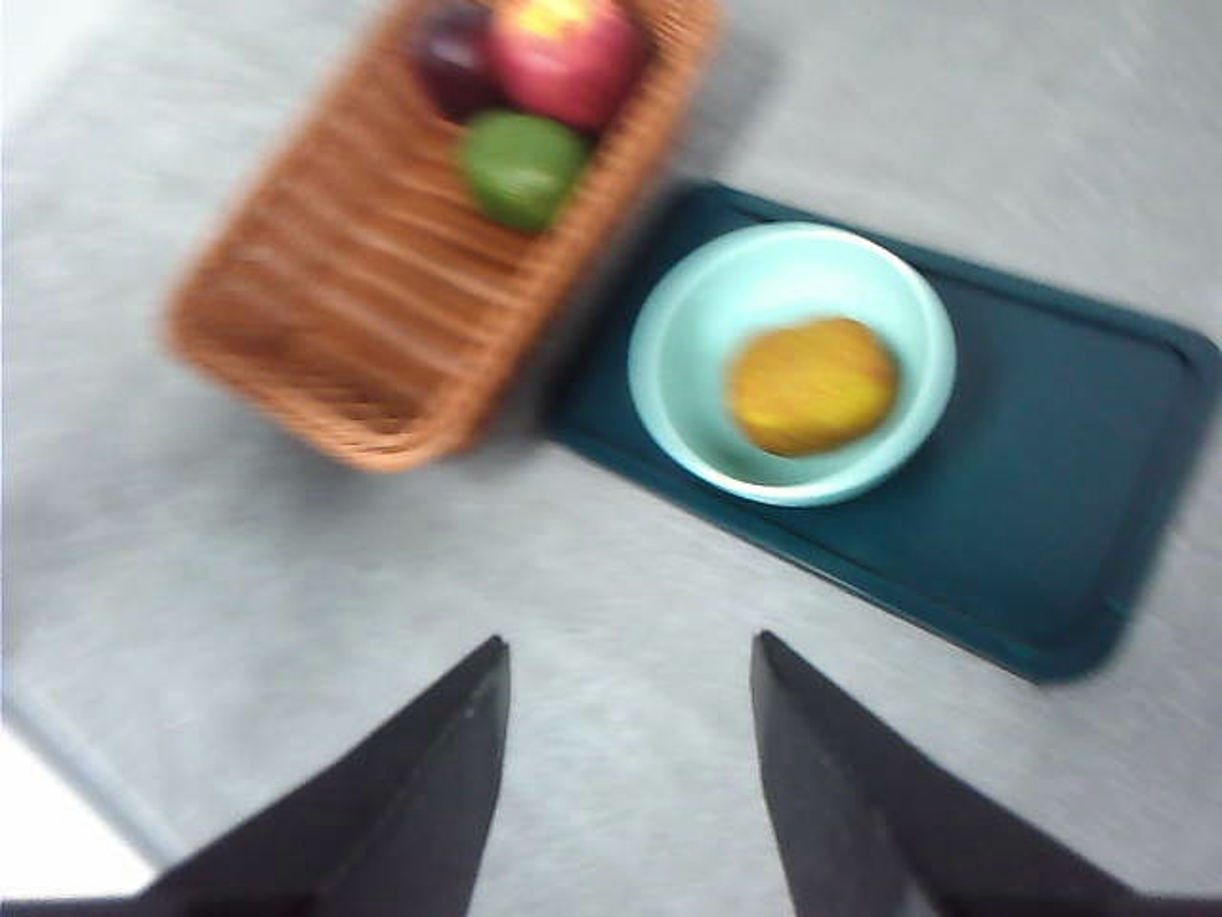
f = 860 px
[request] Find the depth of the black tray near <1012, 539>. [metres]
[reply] 0.347 metres
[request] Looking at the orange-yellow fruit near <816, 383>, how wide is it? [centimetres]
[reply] 6.6 centimetres
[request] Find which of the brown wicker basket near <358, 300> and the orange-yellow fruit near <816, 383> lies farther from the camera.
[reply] The brown wicker basket
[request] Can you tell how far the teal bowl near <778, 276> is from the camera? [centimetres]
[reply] 38.0 centimetres
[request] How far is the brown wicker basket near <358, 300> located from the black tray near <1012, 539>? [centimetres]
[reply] 35.5 centimetres
